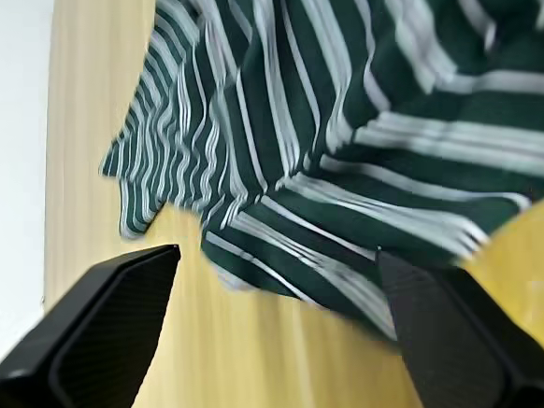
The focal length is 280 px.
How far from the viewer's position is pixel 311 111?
0.149 metres

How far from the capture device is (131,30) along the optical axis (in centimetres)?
35.8

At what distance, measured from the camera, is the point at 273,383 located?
152 millimetres

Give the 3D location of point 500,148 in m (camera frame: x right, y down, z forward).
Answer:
(0.074, -0.018, 0.095)

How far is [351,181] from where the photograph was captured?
0.430 feet

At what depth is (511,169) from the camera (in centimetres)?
9.4

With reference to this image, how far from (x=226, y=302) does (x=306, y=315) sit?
6.5cm

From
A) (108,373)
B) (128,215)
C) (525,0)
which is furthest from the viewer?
(128,215)

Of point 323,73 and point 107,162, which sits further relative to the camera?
point 107,162

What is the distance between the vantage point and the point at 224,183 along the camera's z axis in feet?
0.622

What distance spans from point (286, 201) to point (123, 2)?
41.0 centimetres

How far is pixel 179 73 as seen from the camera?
0.817ft

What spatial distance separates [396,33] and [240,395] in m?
0.203

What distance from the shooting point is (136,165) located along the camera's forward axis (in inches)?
11.74

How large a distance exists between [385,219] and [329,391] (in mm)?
84

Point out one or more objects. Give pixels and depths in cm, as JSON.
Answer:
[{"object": "hem", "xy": [245, 253], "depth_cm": 16.7}]

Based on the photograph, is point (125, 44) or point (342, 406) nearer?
point (342, 406)

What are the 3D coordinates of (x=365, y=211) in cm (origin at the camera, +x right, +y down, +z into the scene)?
(4.1, 0.3, 12.4)
